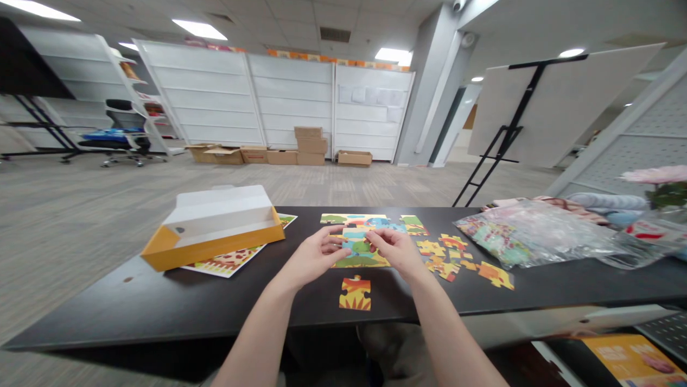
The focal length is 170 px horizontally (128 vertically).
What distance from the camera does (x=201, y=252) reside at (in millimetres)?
354

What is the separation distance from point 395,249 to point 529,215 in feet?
1.559

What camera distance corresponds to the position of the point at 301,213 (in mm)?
1620

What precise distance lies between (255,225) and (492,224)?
63.0 centimetres

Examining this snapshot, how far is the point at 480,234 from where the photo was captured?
42.0 centimetres

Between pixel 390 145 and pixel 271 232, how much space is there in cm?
299.9

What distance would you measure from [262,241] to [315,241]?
0.188 m

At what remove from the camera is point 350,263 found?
35.4cm

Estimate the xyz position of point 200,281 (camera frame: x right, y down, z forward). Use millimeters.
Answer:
(-262, 214, 323)

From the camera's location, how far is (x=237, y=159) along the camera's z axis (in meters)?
2.735

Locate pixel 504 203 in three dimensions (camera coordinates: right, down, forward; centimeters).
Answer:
(56.9, 4.5, 55.5)

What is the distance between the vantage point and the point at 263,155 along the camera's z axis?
9.148 feet

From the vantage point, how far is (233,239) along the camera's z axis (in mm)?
371

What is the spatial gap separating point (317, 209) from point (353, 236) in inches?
53.89

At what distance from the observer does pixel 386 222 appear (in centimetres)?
50.7

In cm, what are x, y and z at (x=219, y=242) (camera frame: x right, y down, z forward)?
(-25.5, 13.4, 36.4)

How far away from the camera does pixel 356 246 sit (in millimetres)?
313

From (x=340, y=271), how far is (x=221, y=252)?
0.846 feet
